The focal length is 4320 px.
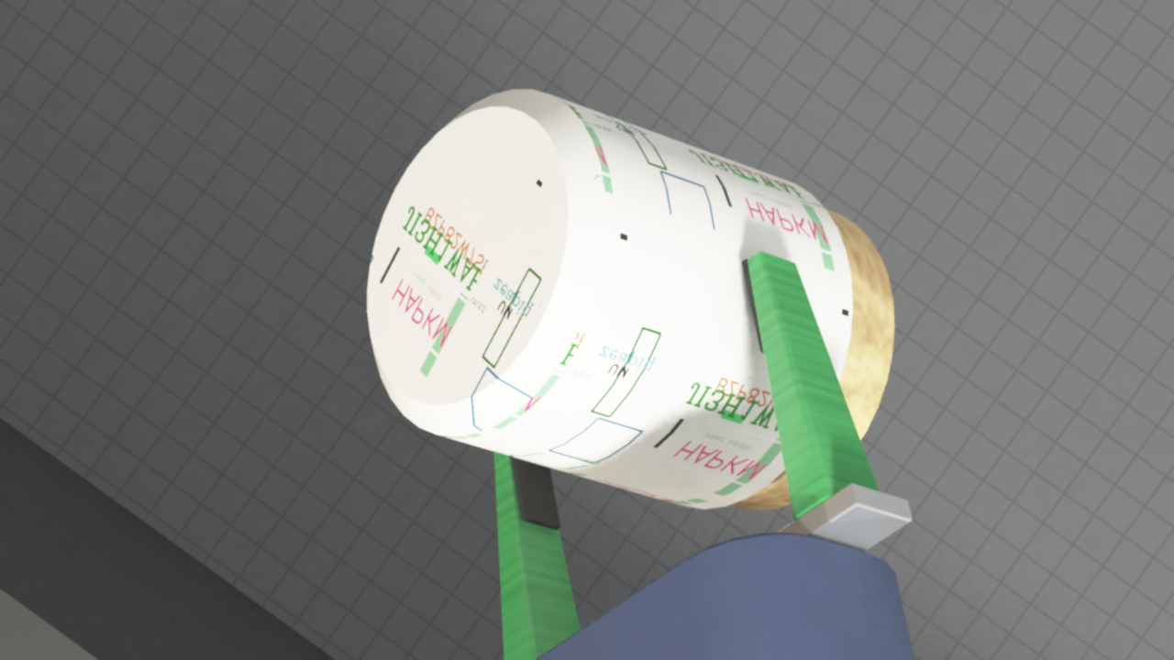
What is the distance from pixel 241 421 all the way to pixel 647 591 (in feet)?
3.28

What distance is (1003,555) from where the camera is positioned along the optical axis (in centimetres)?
195.5

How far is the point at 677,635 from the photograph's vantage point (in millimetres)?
962

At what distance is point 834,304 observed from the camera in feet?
3.39

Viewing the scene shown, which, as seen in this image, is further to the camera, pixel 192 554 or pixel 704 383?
pixel 192 554

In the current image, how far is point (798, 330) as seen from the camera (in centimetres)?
99.9

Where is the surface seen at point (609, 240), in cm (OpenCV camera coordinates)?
(0.5, -2.0, 98.8)

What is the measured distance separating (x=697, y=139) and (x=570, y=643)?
0.99 m

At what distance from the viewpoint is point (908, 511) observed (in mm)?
971

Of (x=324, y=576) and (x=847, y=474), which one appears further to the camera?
(x=324, y=576)

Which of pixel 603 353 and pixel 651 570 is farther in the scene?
pixel 651 570

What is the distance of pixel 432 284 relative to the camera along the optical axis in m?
1.02

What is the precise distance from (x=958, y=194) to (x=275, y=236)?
311mm

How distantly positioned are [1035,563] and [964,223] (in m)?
0.16

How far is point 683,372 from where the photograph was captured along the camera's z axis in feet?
3.31

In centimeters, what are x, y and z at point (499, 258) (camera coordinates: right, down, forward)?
(-2.0, -1.7, 100.4)

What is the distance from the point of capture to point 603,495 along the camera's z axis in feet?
6.42

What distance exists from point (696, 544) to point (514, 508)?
0.91m

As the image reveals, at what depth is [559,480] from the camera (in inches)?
77.06

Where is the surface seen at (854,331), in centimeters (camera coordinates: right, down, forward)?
(6.5, 0.0, 104.5)

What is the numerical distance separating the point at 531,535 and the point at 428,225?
0.08m
